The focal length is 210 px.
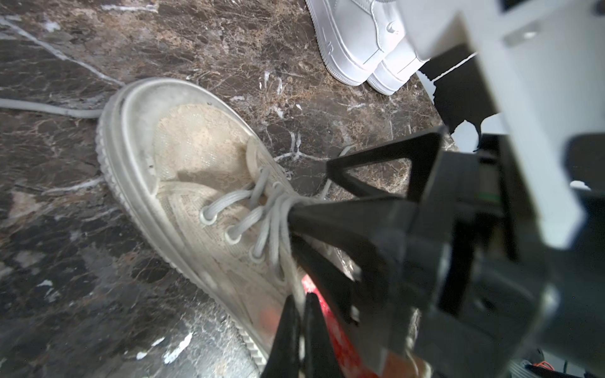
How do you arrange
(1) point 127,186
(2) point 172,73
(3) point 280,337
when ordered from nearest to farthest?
1. (3) point 280,337
2. (1) point 127,186
3. (2) point 172,73

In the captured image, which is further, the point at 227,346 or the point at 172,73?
the point at 172,73

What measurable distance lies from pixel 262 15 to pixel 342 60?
11.6 centimetres

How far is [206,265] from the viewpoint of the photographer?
103 millimetres

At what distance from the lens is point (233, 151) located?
137mm

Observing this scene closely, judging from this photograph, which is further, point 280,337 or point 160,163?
point 160,163

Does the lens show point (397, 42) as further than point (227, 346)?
Yes

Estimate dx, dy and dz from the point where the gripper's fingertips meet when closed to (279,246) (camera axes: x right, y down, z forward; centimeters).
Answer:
(-0.9, -2.2, 0.7)

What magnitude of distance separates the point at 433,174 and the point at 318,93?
22.8cm

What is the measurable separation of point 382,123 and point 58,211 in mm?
364

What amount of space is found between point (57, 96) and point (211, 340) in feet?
0.616

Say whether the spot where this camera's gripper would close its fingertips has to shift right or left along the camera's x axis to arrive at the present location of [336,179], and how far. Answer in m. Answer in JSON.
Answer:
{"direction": "right", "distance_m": 0.031}

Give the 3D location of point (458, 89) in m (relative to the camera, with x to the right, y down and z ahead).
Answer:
(0.367, -0.198, 0.480)

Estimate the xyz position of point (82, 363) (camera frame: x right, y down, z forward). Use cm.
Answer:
(-11.6, 9.1, 11.4)

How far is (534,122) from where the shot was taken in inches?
1.97

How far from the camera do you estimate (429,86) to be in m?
0.515

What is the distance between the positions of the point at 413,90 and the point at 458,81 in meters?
0.138

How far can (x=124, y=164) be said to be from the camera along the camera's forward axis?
0.322ft

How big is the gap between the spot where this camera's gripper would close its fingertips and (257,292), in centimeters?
2.0

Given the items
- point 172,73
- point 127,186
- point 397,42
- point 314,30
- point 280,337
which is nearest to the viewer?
point 280,337

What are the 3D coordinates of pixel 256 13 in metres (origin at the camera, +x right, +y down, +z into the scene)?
(-0.052, -0.201, 0.268)

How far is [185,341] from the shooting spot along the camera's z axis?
138 millimetres

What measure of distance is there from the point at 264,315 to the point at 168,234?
57mm

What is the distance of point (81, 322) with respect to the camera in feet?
0.389

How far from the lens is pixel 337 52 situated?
0.284m

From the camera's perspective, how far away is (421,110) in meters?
0.420

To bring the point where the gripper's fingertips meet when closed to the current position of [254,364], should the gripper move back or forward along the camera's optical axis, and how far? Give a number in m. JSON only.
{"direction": "forward", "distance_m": 0.058}
